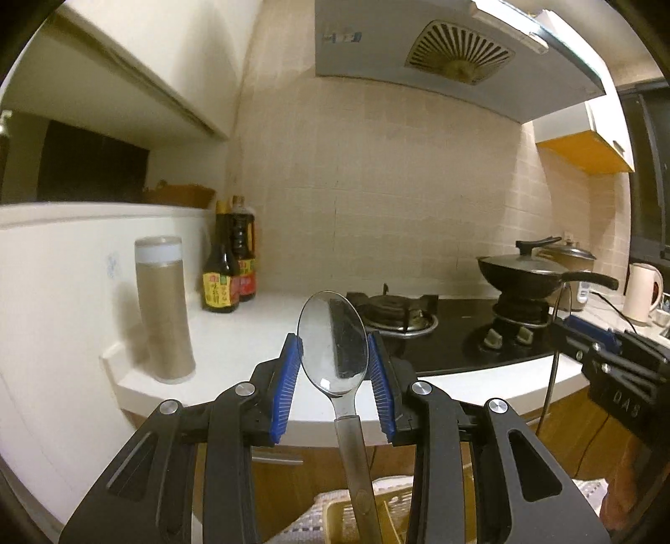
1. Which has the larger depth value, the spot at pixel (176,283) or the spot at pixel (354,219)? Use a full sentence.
Between the spot at pixel (176,283) and the spot at pixel (354,219), the greater distance from the camera belongs to the spot at pixel (354,219).
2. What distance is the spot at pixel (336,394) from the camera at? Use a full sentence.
The camera's distance to the spot at pixel (336,394) comes out to 11.7 cm.
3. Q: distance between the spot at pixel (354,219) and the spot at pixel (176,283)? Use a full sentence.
The distance from the spot at pixel (354,219) to the spot at pixel (176,283) is 60.9 cm.
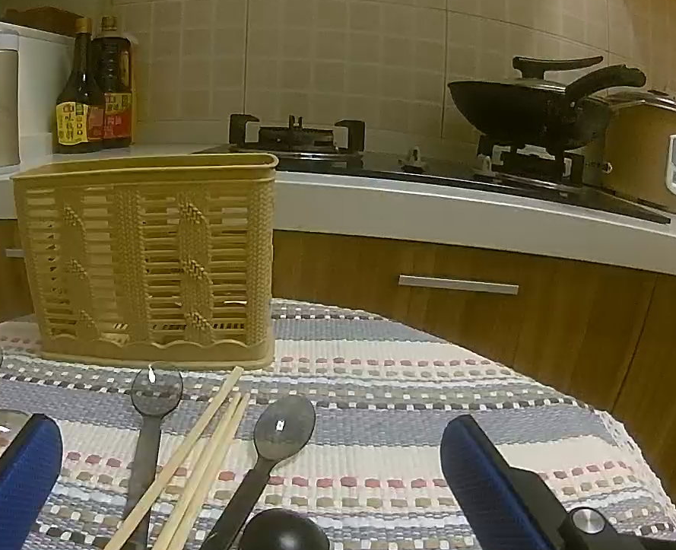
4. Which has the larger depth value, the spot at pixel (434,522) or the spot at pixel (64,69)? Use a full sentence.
Between the spot at pixel (434,522) and the spot at pixel (64,69), the greater distance from the camera belongs to the spot at pixel (64,69).
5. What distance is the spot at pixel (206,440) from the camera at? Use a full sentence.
The camera's distance to the spot at pixel (206,440) comes out to 22.8 cm.
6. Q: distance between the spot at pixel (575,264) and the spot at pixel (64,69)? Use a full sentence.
The distance from the spot at pixel (575,264) to the spot at pixel (64,69) is 96.5 cm.
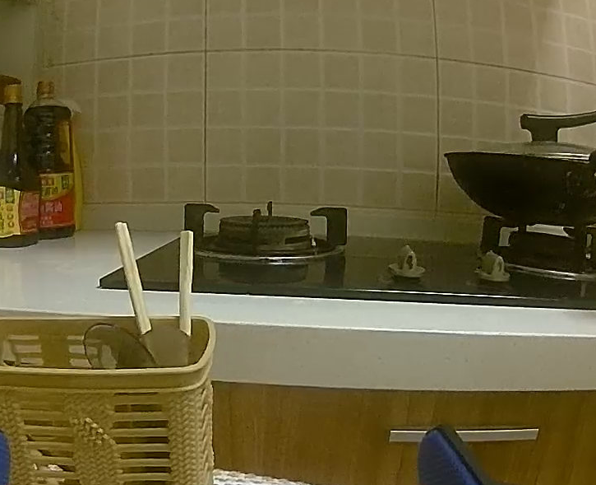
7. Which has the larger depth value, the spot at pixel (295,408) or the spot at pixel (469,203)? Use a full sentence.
Between the spot at pixel (295,408) and the spot at pixel (469,203), the greater distance from the camera belongs to the spot at pixel (469,203).
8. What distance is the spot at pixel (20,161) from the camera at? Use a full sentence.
The camera's distance to the spot at pixel (20,161) comes out to 72.5 cm.
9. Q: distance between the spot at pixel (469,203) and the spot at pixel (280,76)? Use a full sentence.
The distance from the spot at pixel (469,203) to the spot at pixel (280,76) is 43.4 cm.
